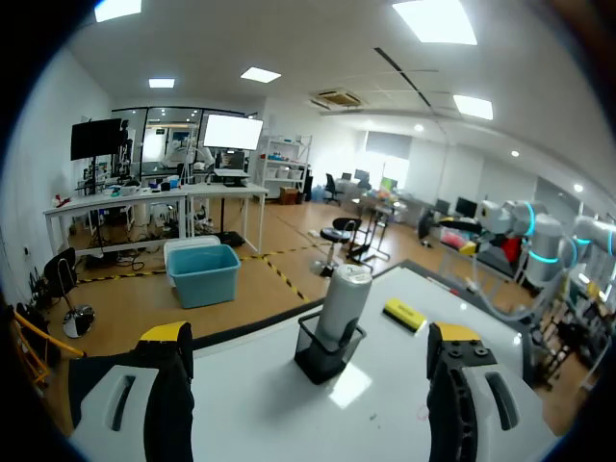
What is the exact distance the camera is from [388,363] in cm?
32.2

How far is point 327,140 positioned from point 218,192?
4.260m

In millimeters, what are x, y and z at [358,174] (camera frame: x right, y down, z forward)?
(1227, -1701, 5202)

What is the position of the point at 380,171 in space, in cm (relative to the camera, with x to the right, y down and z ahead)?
(177.2, -173.1, 493.0)

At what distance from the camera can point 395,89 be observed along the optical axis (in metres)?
2.422

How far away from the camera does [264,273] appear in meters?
1.918

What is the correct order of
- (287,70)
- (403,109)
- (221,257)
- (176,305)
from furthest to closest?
(403,109) → (287,70) → (221,257) → (176,305)

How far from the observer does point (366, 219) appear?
4.017 m

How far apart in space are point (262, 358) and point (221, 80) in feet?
14.885

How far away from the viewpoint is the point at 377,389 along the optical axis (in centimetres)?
26.5

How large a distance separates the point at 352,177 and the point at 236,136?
4114 millimetres

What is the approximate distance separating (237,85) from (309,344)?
469.0cm

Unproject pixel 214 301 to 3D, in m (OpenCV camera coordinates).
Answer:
(-0.750, 0.485, 1.372)

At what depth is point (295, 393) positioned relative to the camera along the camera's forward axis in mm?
247

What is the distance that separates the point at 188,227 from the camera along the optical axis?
166.0 centimetres

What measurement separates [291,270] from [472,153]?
443.9 cm

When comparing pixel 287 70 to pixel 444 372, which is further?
pixel 287 70

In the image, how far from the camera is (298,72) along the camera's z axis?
2501mm

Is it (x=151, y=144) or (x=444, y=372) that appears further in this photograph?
(x=151, y=144)

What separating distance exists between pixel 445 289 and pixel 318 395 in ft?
2.003

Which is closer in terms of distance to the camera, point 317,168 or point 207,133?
point 207,133

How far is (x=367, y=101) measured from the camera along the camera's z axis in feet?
11.064

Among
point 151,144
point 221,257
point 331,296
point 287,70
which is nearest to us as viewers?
point 331,296
